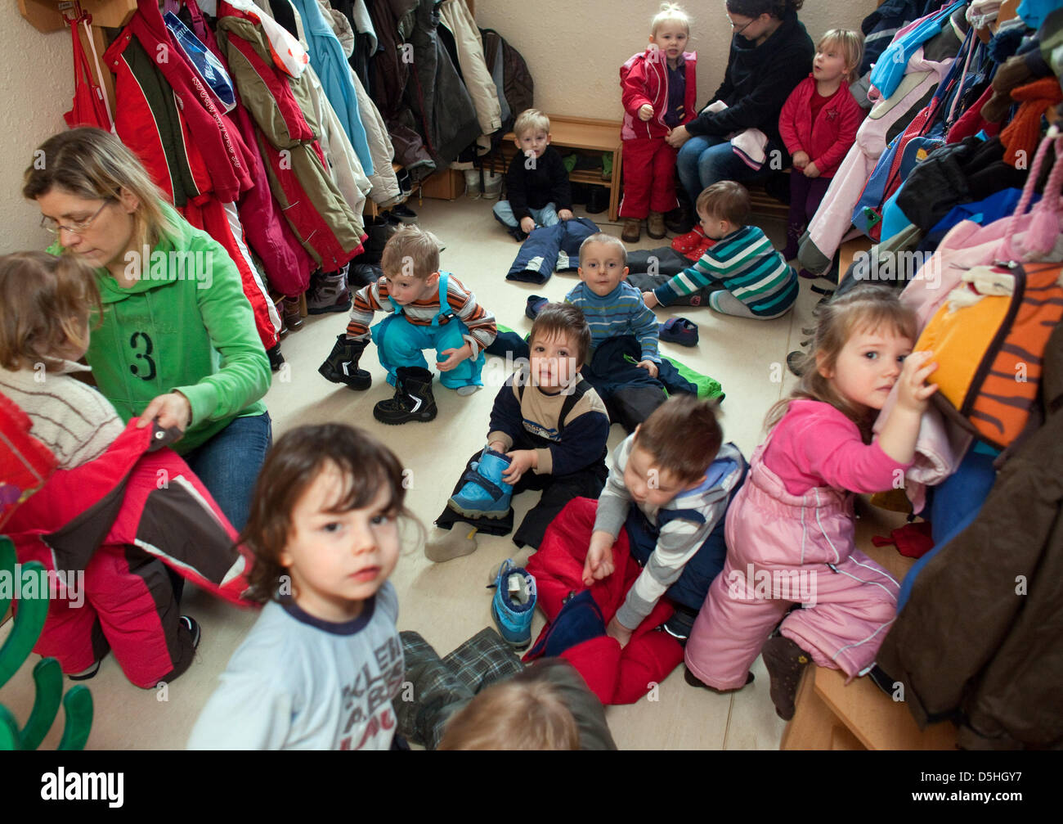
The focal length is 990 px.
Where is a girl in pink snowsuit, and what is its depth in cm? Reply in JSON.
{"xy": [817, 510], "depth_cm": 166.2}
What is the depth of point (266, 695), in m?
1.212
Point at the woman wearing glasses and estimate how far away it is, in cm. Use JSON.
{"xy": [159, 311], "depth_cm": 189.4}
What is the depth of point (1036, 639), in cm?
130.1
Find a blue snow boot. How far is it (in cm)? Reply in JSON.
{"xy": [513, 604], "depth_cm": 186.8}
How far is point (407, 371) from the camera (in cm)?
258.9
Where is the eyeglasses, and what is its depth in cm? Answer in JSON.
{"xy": [74, 227], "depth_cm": 174.2}
